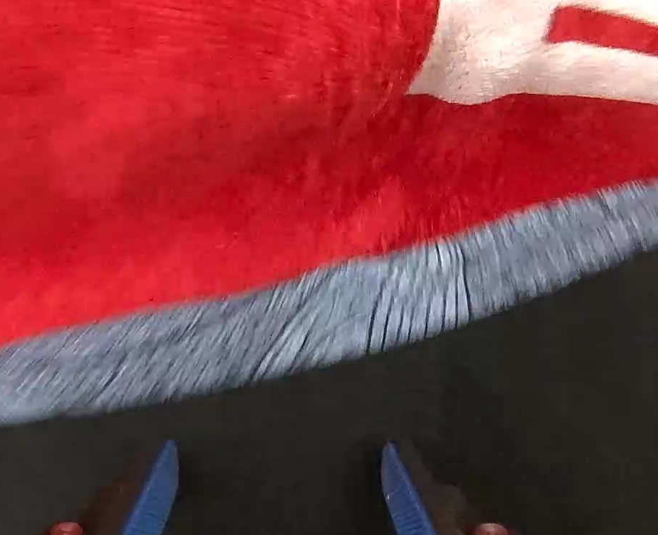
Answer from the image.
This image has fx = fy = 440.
**Question:** i need the depth for the surface at (166,136)
I need it in cm. Leave out the unit.
**Answer:** 14

**Question:** What's the z-distance of the surface at (45,229) from the camera (cm)? Leave out the unit.
**Answer:** 16

**Question:** Depth to the surface at (74,159), please. I need it in cm. Leave out the unit.
**Answer:** 13

**Question:** What is the depth value of the surface at (468,288) (cm)? Leave out the unit.
**Answer:** 17

**Question:** depth check: the surface at (409,423) beyond the surface at (458,328)?
**Answer:** No

